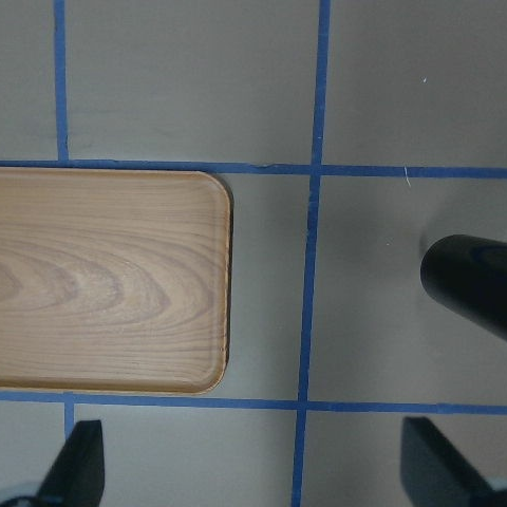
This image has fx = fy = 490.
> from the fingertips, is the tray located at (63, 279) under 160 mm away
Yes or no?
no
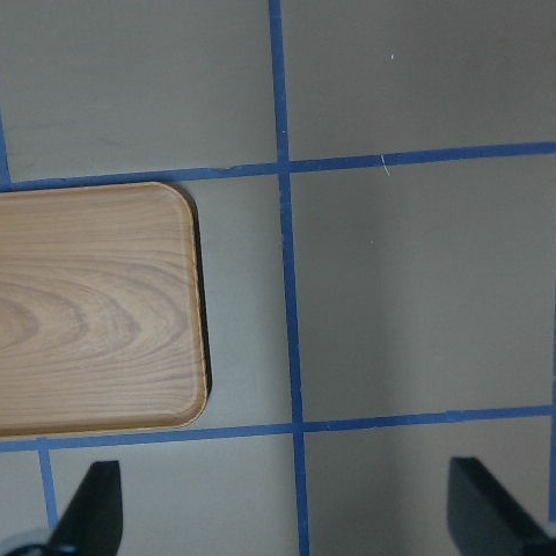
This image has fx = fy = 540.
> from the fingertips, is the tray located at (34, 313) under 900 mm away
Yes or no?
yes
